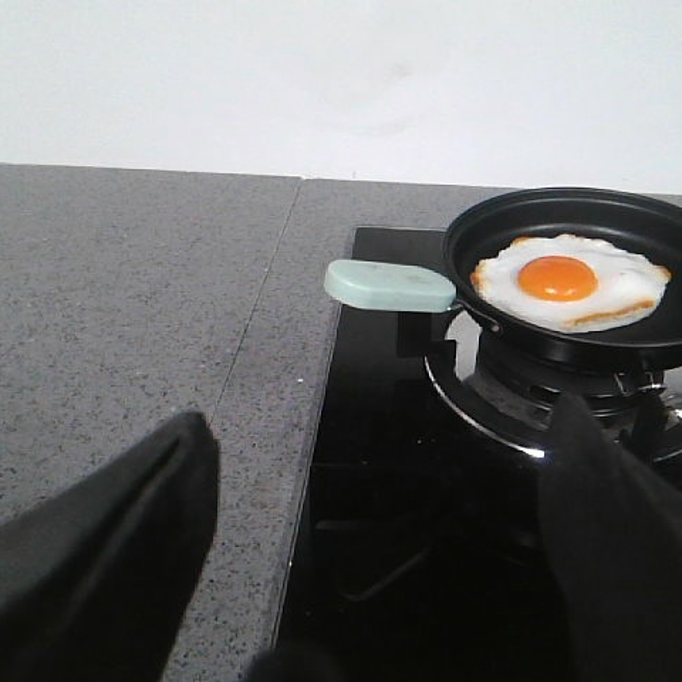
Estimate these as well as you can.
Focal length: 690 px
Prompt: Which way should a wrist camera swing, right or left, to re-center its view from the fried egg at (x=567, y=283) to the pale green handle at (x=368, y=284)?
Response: Left.

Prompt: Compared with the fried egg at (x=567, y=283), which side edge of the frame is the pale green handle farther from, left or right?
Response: Right.

